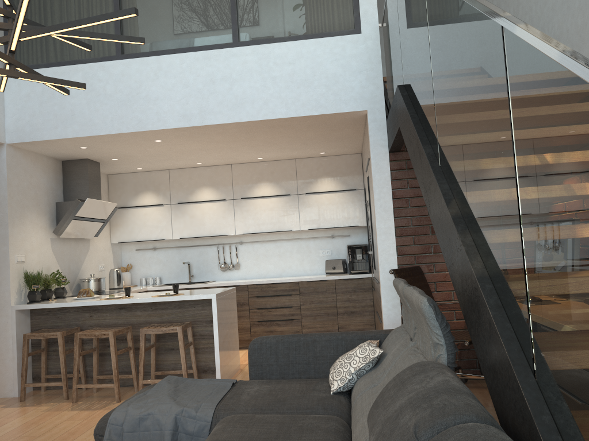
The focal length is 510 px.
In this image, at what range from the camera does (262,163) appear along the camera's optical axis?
6.74 meters

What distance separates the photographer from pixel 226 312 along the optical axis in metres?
4.93

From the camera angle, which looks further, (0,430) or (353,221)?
(353,221)

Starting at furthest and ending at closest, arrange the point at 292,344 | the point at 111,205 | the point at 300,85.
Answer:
the point at 111,205 > the point at 300,85 > the point at 292,344

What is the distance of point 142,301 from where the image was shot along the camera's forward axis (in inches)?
184

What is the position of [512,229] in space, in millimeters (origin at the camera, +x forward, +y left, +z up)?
(1399, -597, -24)

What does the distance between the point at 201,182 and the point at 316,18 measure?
2.91 metres

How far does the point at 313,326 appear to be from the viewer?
6.30 metres

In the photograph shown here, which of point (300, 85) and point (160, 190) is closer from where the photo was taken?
point (300, 85)

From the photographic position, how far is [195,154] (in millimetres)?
5979

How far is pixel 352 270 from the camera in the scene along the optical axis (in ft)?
20.9

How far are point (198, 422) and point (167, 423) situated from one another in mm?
153

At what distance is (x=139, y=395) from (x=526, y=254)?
2.30 metres

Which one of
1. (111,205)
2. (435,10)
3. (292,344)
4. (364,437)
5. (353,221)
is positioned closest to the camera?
(364,437)

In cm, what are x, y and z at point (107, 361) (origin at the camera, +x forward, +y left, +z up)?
(491, 180, -136)

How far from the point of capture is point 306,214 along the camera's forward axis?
21.8 ft

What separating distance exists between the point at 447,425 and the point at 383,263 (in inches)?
128

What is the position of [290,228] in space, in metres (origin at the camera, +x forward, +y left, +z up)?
(6.65, 0.05, -0.11)

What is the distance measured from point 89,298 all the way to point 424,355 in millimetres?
3865

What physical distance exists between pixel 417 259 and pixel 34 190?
3922 millimetres

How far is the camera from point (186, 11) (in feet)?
15.8

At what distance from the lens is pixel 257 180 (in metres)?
6.74

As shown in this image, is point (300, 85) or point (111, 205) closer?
point (300, 85)
